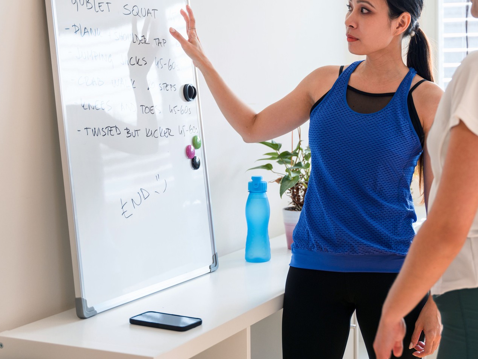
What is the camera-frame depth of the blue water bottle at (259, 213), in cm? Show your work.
Opposite edges: (258, 176), (257, 262)
Physical span across the line of sight ≈ 26.0 cm
Apparent span = √((258 - 257)² + (262 - 176)²) = 86 px
Focal length ≈ 610 px
Distance = focal length × physical span / apparent span = 610 × 26.0 / 86 = 184.4 cm
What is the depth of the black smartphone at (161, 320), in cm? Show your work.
Opposite edges: (132, 316), (197, 326)
Physical span across the line of sight ≈ 13.5 cm
Apparent span = √((197 - 132)² + (326 - 316)²) = 66 px
Distance = focal length × physical span / apparent span = 610 × 13.5 / 66 = 124.8 cm
